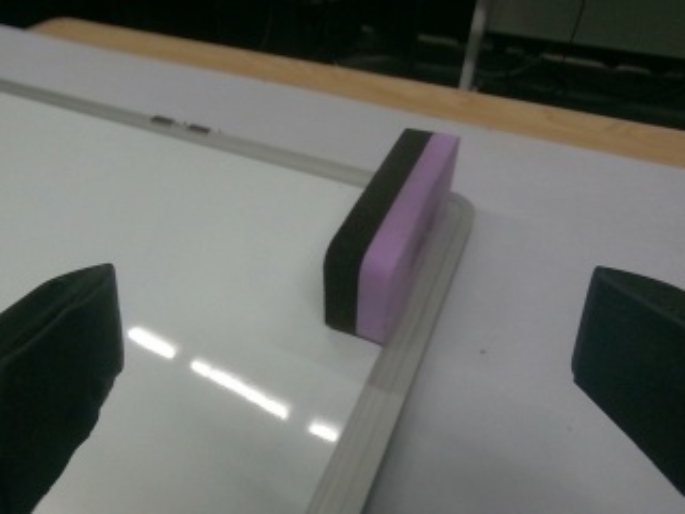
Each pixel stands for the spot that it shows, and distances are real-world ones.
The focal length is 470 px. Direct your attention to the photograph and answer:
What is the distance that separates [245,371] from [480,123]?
308mm

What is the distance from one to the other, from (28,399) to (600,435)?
0.678 ft

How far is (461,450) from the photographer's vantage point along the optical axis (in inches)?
7.43

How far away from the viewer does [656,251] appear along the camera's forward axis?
0.274 metres

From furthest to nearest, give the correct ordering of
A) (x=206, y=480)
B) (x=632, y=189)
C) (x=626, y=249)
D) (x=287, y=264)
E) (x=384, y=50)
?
(x=384, y=50) → (x=632, y=189) → (x=626, y=249) → (x=287, y=264) → (x=206, y=480)

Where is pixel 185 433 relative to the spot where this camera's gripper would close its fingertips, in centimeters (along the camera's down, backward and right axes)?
(6.4, -6.6, -6.1)

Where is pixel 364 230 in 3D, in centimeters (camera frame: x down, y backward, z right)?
(-1.1, -19.1, 0.8)

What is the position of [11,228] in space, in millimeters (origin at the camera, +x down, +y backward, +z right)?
(-17, -258, -197)

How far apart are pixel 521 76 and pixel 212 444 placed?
77.40 inches

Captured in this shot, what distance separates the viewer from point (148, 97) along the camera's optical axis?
1.291 ft

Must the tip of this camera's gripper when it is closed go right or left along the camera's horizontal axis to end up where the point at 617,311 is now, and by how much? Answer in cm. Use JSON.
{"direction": "right", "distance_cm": 4.7}

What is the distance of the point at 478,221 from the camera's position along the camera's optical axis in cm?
28.8

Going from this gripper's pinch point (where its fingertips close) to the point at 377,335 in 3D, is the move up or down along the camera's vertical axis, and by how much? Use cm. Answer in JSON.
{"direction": "down", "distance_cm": 2.8}

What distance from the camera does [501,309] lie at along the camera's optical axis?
24.1 centimetres

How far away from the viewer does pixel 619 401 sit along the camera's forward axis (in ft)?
0.269

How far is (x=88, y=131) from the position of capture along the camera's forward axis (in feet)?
1.092

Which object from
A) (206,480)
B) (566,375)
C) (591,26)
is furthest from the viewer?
(591,26)

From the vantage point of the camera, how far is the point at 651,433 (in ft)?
0.252

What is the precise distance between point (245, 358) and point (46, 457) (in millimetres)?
145

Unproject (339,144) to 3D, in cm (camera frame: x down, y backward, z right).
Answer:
(-8.3, -34.6, -0.3)

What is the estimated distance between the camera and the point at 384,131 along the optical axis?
0.362 metres

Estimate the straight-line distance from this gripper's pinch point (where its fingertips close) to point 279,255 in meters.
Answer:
0.141

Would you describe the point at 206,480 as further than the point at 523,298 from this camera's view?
No

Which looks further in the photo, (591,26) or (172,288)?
(591,26)

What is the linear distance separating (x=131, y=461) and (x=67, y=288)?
13.1cm

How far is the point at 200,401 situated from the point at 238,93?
0.981ft

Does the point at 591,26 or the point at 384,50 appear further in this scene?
the point at 384,50
